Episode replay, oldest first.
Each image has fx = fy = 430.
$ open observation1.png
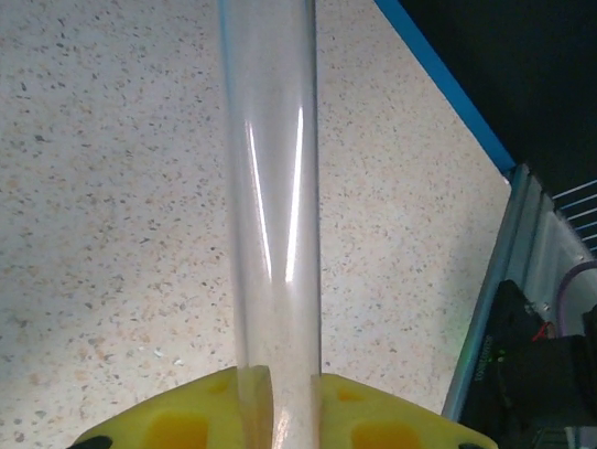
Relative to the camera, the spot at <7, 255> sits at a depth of 17cm.
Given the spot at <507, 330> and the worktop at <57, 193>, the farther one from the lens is the spot at <507, 330>.
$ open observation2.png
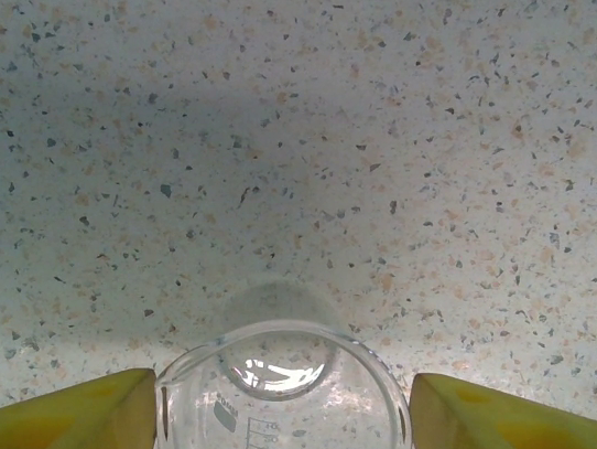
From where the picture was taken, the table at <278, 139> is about 14cm away.
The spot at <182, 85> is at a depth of 13cm.
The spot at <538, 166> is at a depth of 14cm.
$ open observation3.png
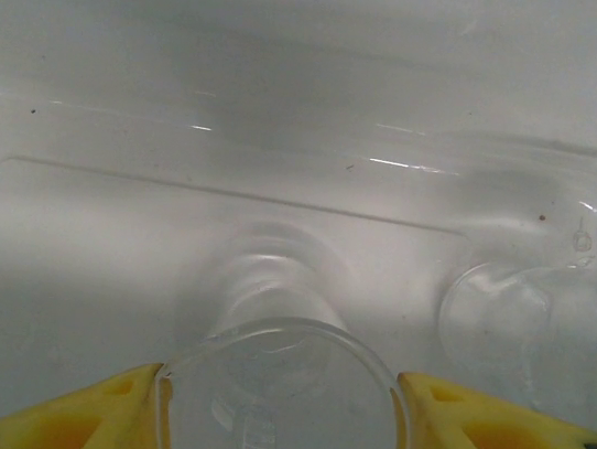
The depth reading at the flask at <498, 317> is 16cm.
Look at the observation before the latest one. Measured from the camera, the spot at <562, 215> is 14cm away.
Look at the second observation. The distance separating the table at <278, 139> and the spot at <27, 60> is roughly 8cm.
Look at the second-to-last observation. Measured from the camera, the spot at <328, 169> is 14cm away.
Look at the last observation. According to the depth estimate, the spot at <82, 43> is 15cm from the camera.
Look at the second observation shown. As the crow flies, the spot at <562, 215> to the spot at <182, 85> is 13cm.
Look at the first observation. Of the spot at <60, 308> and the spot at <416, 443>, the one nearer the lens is the spot at <416, 443>.
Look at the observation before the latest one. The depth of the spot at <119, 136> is 13cm.
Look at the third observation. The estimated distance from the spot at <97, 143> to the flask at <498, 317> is 16cm.
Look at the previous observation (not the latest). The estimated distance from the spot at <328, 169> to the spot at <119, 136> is 7cm.
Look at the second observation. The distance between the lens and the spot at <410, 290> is 14cm.
